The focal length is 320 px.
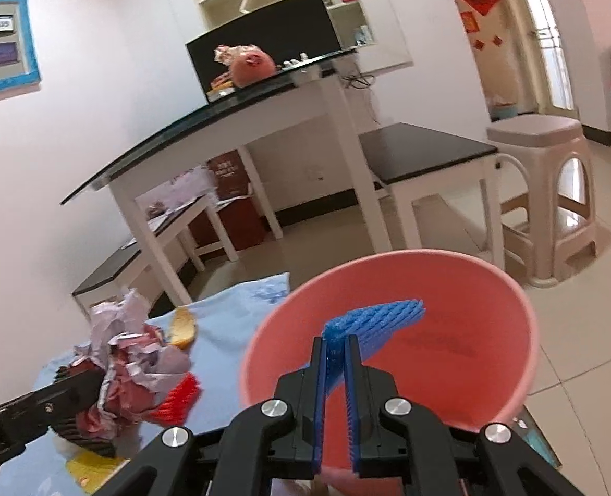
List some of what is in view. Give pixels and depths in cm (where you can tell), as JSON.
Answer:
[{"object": "pink bin", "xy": [495, 329], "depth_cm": 23.2}, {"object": "blue foam net", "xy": [375, 326]}, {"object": "beige plastic stool", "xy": [540, 193], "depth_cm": 69.2}]

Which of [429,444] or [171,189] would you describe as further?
[171,189]

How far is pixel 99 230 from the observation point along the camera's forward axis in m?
1.269

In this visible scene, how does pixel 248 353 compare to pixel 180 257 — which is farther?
pixel 180 257

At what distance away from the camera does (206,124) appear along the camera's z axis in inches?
25.50

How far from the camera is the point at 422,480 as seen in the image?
0.160ft

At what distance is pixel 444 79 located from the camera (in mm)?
1520

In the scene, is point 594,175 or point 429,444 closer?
point 429,444

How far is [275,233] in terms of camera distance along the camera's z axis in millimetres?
1891

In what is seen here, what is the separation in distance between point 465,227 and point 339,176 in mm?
854

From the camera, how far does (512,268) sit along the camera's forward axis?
89.5 centimetres

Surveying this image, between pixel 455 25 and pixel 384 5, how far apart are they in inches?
16.46

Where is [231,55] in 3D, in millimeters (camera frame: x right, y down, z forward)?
(-340, -843, 1201)

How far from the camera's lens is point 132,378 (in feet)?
0.410

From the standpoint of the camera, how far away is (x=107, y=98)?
1.404 meters

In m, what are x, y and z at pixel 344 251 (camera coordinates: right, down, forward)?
(0.180, 0.018, 1.484)

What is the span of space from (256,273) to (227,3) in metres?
1.669

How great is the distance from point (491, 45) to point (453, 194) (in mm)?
1997
